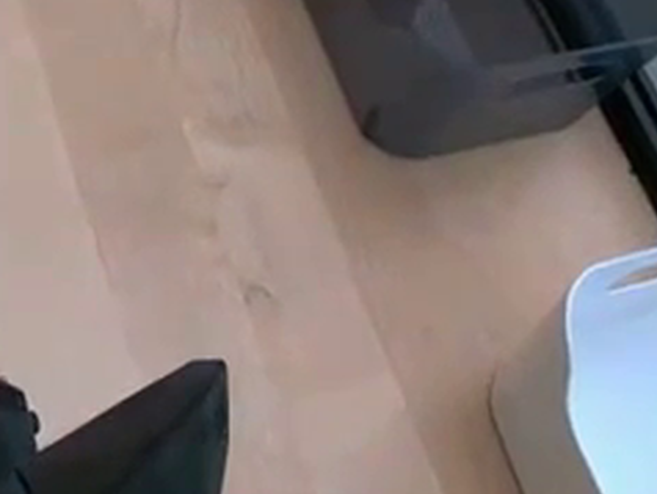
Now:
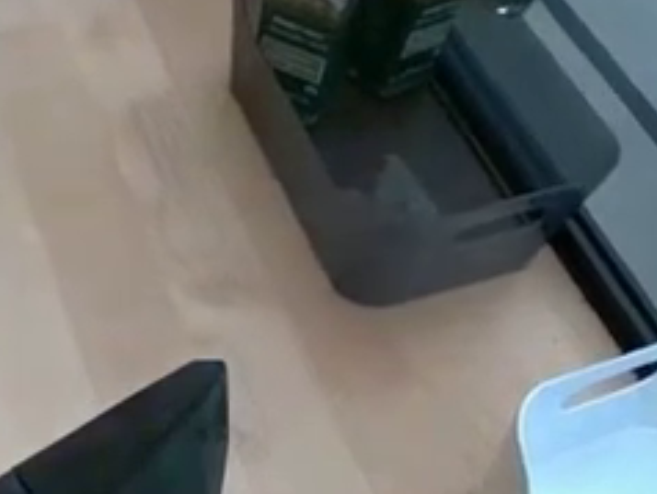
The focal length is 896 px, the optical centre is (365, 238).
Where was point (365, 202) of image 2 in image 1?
[407, 41]
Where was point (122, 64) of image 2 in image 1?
out of view
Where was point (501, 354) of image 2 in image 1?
[536, 221]
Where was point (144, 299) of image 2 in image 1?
[151, 131]
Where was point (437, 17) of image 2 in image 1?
out of view
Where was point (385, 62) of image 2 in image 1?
out of view
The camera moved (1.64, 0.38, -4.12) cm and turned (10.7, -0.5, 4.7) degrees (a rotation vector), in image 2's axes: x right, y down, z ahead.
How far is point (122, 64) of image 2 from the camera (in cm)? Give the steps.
Same point in image 1: out of view, so can't triangulate
Estimated depth ≈ 49.4 cm
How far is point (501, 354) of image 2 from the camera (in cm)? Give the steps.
Same point in image 1: (536, 221)
Lens distortion: small
Corrected for the turn = (536, 221) rotated by (-10.7, 0.5, -4.7) degrees = (551, 375)
Disparity in x = 551 − 501 = 50 px
Pixels from centre = 551 − 365 = 186 px
Depth = (focal length × move right − pixels from centre × move ahead) ÷ disparity = (896 × 1.64 − 186 × (-4.12)) ÷ 50 = (1469.44 − (-766.32)) ÷ 50 = 2235.76 ÷ 50 = 44.7 cm
